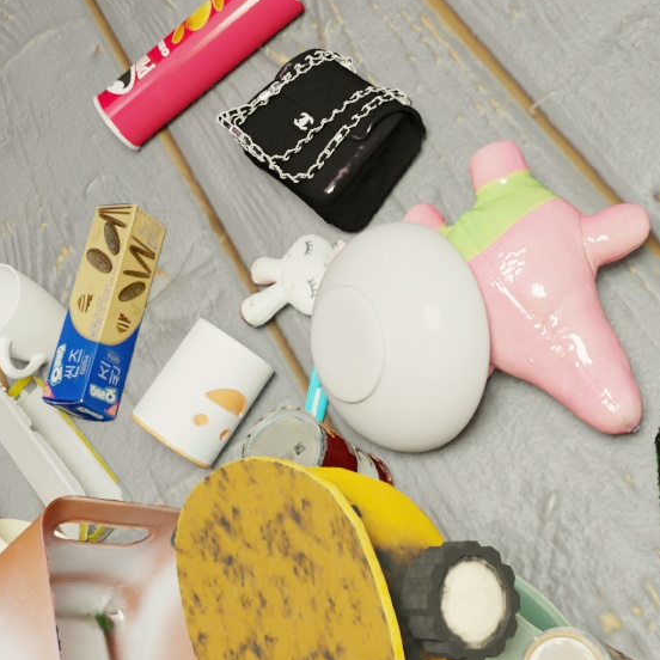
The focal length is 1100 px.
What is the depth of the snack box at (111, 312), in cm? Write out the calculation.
Opposite edges: (135, 205), (76, 417)
Physical size ≈ 21.3 cm
Size in the image = √((135 − 76)² + (417 − 205)²) = 220 px
Depth = focal length × physical size / size in the image = 1100 × 21.3 / 220 = 106.5 cm
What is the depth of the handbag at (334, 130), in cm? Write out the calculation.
Opposite edges: (224, 111), (366, 226)
Physical size ≈ 15.9 cm
Size in the image = √((366 − 224)² + (226 − 111)²) = 183 px
Depth = focal length × physical size / size in the image = 1100 × 15.9 / 183 = 95.6 cm
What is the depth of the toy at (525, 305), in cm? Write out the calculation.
Opposite edges: (484, 145), (633, 430)
Physical size ≈ 23.5 cm
Size in the image = √((633 − 484)² + (430 − 145)²) = 322 px
Depth = focal length × physical size / size in the image = 1100 × 23.5 / 322 = 80.3 cm
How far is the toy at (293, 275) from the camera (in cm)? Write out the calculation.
Opposite edges: (307, 234), (262, 326)
Physical size ≈ 8.9 cm
Size in the image = √((307 − 262)² + (326 − 234)²) = 102 px
Depth = focal length × physical size / size in the image = 1100 × 8.9 / 102 = 96.0 cm
